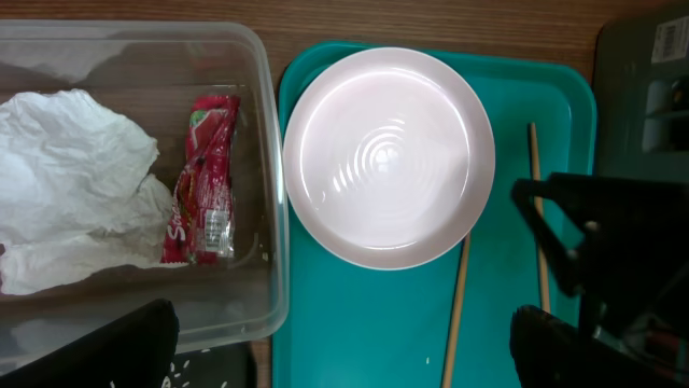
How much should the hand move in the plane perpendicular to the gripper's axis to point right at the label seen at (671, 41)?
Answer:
Shift 27.2 cm right and 6.0 cm up.
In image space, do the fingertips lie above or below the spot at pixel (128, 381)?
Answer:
In the image, the fingertips are above the spot at pixel (128, 381).
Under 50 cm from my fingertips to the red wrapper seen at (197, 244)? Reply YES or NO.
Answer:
YES
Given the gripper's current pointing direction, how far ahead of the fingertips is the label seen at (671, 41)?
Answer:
Roughly 24.6 cm ahead of the tips.
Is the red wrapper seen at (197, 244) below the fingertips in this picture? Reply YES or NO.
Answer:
NO.
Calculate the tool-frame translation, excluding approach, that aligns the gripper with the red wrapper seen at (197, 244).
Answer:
It's 11.1 cm left and 7.6 cm down.
